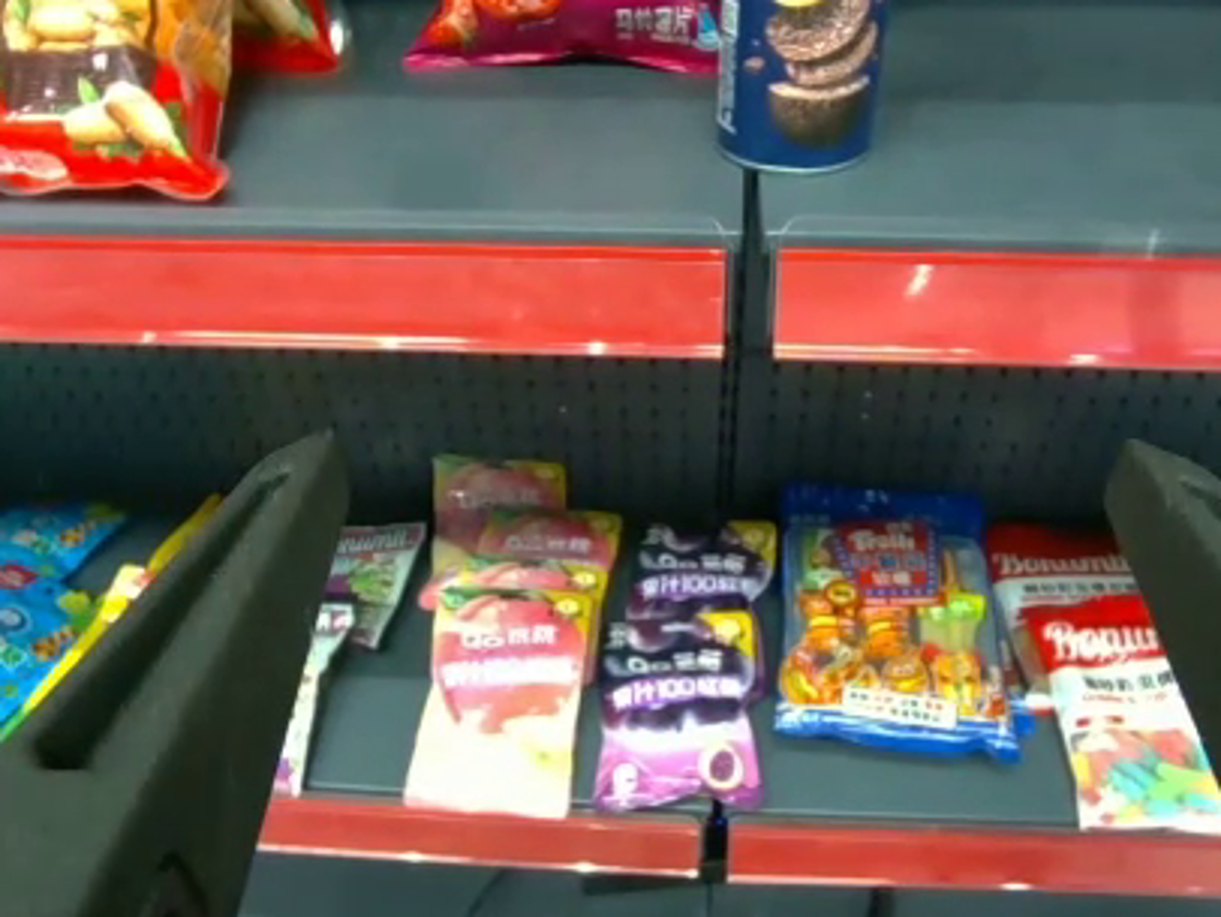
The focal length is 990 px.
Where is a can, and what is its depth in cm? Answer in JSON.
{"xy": [804, 4], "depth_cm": 36.8}
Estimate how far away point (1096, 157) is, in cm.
41.2
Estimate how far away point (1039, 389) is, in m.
0.768
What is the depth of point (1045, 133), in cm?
43.5
